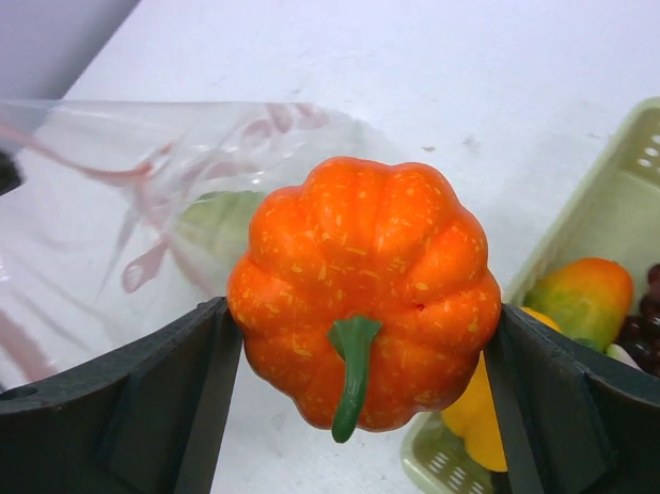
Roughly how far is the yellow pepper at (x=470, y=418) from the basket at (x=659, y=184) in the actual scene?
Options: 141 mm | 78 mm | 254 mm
254 mm
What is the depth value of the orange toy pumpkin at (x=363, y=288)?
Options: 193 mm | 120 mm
120 mm
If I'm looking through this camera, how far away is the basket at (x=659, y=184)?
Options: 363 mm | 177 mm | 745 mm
363 mm
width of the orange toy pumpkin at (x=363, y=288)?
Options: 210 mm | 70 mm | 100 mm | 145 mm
70 mm
